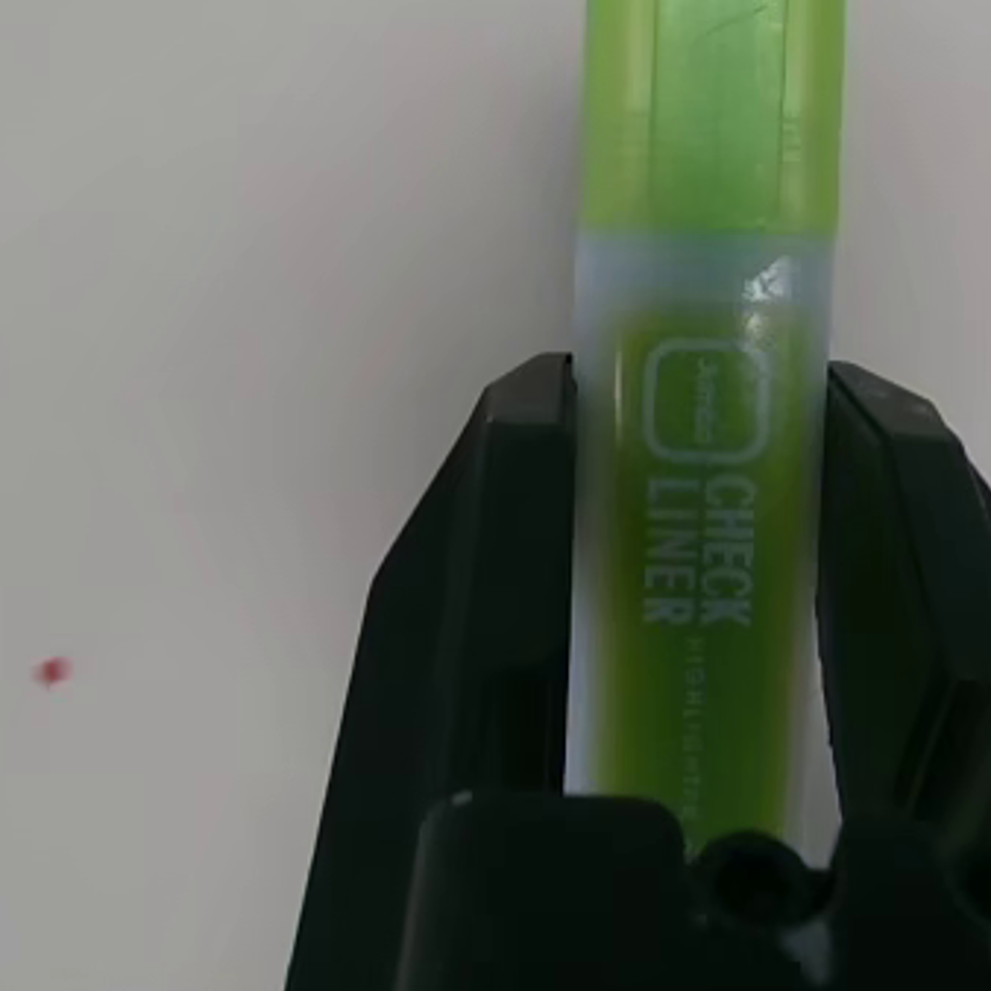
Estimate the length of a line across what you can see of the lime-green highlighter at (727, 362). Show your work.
True span ≈ 2.3 cm
Edge pixels: (575, 356), (824, 367)
Span in the image = sqrt((824 - 575)^2 + (367 - 356)^2) = 249 px
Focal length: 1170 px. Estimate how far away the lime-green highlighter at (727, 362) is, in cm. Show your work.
Depth = focal length * true span / span in the image = 1170 * 2.3 / 249 = 10.8 cm
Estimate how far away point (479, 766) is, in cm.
7.2
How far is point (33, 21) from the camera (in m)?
0.210
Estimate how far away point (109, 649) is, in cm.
18.8
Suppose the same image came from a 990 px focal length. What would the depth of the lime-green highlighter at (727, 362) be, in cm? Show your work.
Depth = focal length * true span / span in the image = 990 * 2.3 / 249 = 9.1 cm
